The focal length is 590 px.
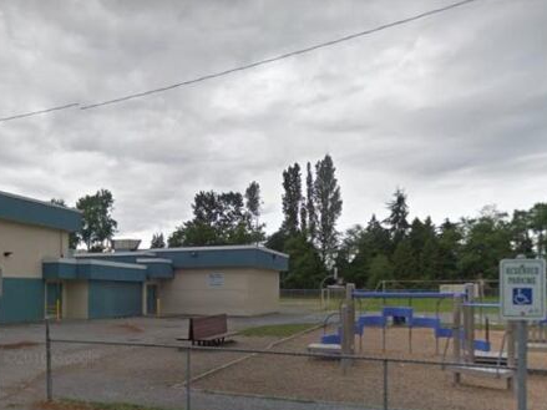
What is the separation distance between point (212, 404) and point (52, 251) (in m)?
27.5

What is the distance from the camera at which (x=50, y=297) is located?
34.4m

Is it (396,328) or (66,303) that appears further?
(66,303)

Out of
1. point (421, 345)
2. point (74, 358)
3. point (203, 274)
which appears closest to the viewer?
point (74, 358)

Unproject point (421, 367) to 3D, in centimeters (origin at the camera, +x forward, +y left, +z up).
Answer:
(1499, -389, -426)

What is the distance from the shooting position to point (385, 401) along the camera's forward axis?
24.7 ft

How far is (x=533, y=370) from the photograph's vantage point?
294 inches

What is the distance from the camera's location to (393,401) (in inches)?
409

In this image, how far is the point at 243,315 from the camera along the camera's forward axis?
39624 millimetres

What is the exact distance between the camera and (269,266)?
1677 inches

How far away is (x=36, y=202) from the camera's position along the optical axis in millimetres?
33052

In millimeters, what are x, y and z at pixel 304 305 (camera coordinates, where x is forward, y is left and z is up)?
(54734, -2994, -9439)

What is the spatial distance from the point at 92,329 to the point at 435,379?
18.1m

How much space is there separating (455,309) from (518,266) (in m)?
9.26

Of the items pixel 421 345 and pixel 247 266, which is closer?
pixel 421 345

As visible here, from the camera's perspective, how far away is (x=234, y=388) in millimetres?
11574

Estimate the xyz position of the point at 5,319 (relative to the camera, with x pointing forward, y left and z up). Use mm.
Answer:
(30575, 12896, -5602)

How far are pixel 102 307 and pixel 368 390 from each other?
27905 mm

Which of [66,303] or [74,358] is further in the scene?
[66,303]

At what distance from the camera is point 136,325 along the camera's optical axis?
29850 millimetres

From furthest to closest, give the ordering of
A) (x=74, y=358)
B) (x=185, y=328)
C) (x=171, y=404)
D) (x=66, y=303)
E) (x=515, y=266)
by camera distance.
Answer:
(x=66, y=303) > (x=185, y=328) > (x=74, y=358) > (x=171, y=404) > (x=515, y=266)

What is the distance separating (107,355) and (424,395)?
973cm

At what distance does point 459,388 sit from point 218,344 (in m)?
10.6
